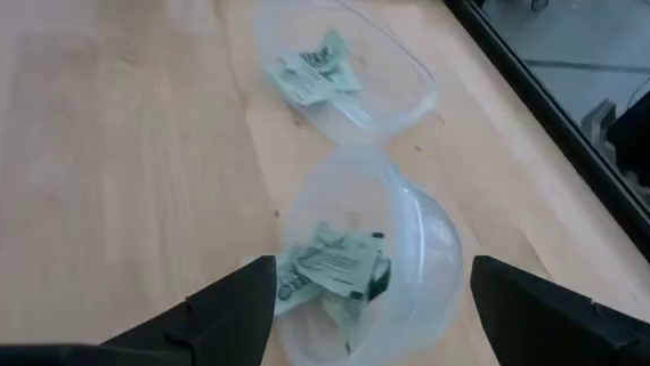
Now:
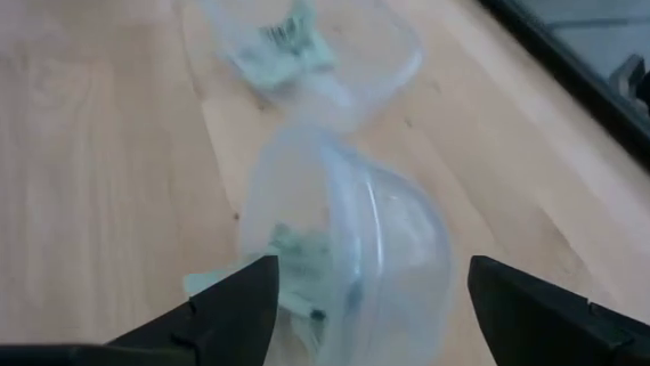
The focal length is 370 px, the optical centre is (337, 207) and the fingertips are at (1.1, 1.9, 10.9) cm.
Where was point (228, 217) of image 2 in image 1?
[269, 213]
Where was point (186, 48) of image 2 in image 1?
[233, 62]
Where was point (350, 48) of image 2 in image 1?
[374, 80]
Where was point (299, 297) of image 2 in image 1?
[338, 281]
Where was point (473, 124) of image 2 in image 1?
[470, 156]
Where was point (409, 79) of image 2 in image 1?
[424, 114]
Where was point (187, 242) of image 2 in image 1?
[236, 231]
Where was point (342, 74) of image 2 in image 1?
[367, 102]
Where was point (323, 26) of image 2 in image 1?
[351, 57]
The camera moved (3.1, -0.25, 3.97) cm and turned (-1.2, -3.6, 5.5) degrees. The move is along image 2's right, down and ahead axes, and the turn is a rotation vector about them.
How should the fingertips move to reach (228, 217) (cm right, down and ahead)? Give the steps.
Match in image 1: (269, 213)
Lens distortion: small
Without the rotation = (269, 213) rotated by (1.2, 3.6, -5.5) degrees = (293, 211)
Parallax in x = 293 - 228 = 65 px
Pixels from centre = 293 - 337 = -44 px
Depth = (focal length × move right - pixels from centre × move ahead) / parallax = (370 × 3.1 - (-44) × 3.97) / 65 = (1147 - (-174.68)) / 65 = 1321.68 / 65 = 20.3 cm
Right of the camera = (x - centre x) × depth / focal length = (228 - 337) × 20.3 / 370 = -6.0 cm
Down from the camera = (y - centre y) × depth / focal length = (217 - 207) × 20.3 / 370 = 0.5 cm
From the fingertips = (right, down, depth) - fingertips = (-6.0, 0.5, 20.3) - (1.1, 1.9, 10.9) = (-7.1, -1.4, 9.4) cm
Between the fingers? no
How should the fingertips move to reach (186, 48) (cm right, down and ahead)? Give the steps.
Match in image 1: (233, 62)
Lens distortion: small
Without the rotation = (233, 62) rotated by (1.2, 3.6, -5.5) degrees = (243, 65)
Parallax in x = 243 - 186 = 57 px
Pixels from centre = 243 - 337 = -94 px
Depth = (focal length × move right - pixels from centre × move ahead) / parallax = (370 × 3.1 - (-94) × 3.97) / 57 = (1147 - (-373.18)) / 57 = 1520.18 / 57 = 26.7 cm
Right of the camera ≈ -11.0 cm
Down from the camera ≈ -11.6 cm
From the fingertips = (right, down, depth) - fingertips = (-11.0, -11.6, 26.7) - (1.1, 1.9, 10.9) = (-12.1, -13.5, 15.8) cm
Between the fingers? no
